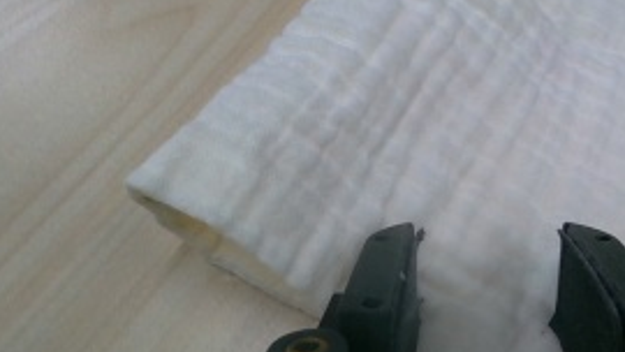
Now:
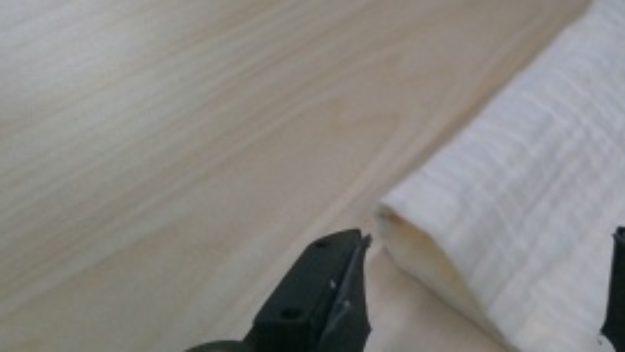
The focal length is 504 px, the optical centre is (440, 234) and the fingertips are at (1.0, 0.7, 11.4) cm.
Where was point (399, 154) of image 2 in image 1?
[195, 61]
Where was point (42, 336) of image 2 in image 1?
out of view
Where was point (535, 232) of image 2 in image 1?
[391, 180]
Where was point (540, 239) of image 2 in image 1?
[400, 189]
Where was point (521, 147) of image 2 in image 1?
[355, 56]
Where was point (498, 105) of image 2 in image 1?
out of view
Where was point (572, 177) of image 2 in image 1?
[441, 87]
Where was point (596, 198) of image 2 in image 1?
[479, 110]
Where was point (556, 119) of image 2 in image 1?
[409, 4]
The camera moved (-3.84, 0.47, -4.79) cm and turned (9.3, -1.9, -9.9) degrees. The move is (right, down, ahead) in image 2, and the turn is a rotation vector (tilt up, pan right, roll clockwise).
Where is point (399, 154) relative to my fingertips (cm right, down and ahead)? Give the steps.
Same point in image 1: (195, 61)
Lens distortion: small
With the camera's turn undone = (195, 61) rotated by (-9.3, 1.9, 9.9) degrees = (250, 115)
Disparity in x = 250 − 399 = -149 px
Pixels from centre = 250 − 440 = -190 px
Depth = (focal length × move right − pixels from centre × move ahead) ÷ disparity = (504 × (-3.84) − (-190) × (-4.79)) ÷ (-149) = (-1935.36 − 910.1) ÷ (-149) = -2845.46 ÷ (-149) = 19.1 cm
Right of the camera = (x − centre x) × depth ÷ focal length = (399 − 440) × 19.1 ÷ 504 = -1.6 cm
Down from the camera = (y − centre y) × depth ÷ focal length = (154 − 234) × 19.1 ÷ 504 = -3.0 cm
From the fingertips = (right, down, depth) − fingertips = (-1.6, -3.0, 19.1) − (1.0, 0.7, 11.4) = (-2.6, -3.7, 7.7) cm
Is that point where the fingertips would close? no
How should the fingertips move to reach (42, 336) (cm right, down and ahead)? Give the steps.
Same point in image 1: out of view, so can't triangulate
Depth ≈ 13.3 cm
Right of the camera = (x − centre x) × depth ÷ focal length = (42 − 440) × 13.3 ÷ 504 = -10.5 cm
Down from the camera = (y − centre y) × depth ÷ focal length = (336 − 234) × 13.3 ÷ 504 = 2.7 cm
From the fingertips = (right, down, depth) − fingertips = (-10.5, 2.7, 13.3) − (1.0, 0.7, 11.4) = (-11.5, 2.0, 1.9) cm
Is that point where the fingertips would close? no
